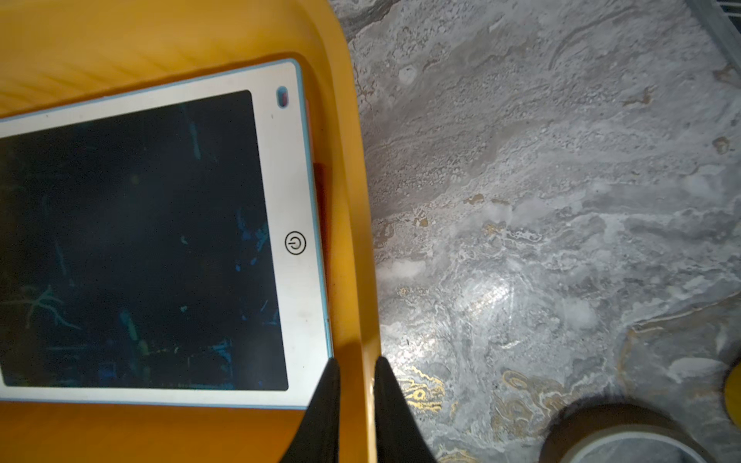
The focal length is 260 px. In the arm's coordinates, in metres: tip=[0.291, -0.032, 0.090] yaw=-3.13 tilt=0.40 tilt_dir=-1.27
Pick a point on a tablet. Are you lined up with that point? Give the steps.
Tablet: pixel (163, 301)
Spot straight below the gripper: (369, 338)
Error right in the image ≈ -0.138 m
Error up in the image ≈ -0.002 m
Image right, in the arm's axes = (cos(yaw), sin(yaw)) = (cos(-3.13), sin(-3.13)) = (-1.000, -0.012)
Image up, in the arm's axes = (-sin(yaw), cos(yaw)) = (0.012, -1.000)
Move = error right × image right + error up × image up = -0.138 × (-1.000, -0.012) + (-0.002) × (0.012, -1.000) = (0.138, 0.004) m
Goal = tip + move = (0.291, -0.032) + (0.138, 0.004) = (0.429, -0.028) m
Distance to move = √(0.138² + 0.004²) = 0.138 m
Lined up (within 0.02 m)? 0.138 ≥ 0.02, so no
